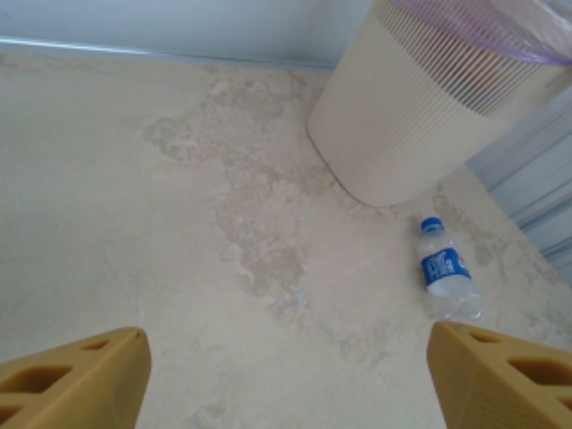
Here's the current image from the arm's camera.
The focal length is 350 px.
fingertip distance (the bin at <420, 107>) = 373mm
